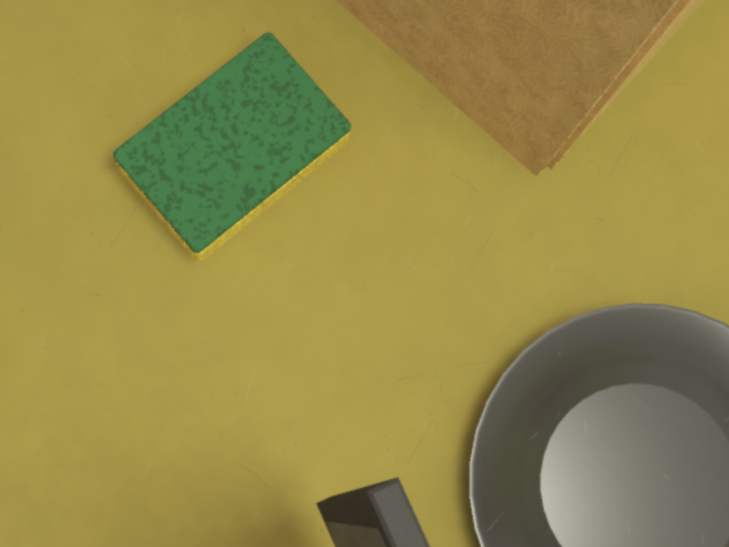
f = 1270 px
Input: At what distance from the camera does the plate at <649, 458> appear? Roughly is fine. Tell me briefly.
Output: The plate at <649, 458> sits about 70 cm away.
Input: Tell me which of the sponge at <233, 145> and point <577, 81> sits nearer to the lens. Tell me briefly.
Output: The nearer one is point <577, 81>.
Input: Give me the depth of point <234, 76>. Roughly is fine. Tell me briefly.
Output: I'd say 69 cm.
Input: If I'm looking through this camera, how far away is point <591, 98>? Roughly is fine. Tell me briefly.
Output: Maybe 60 cm.
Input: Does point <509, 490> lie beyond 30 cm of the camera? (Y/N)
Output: Y
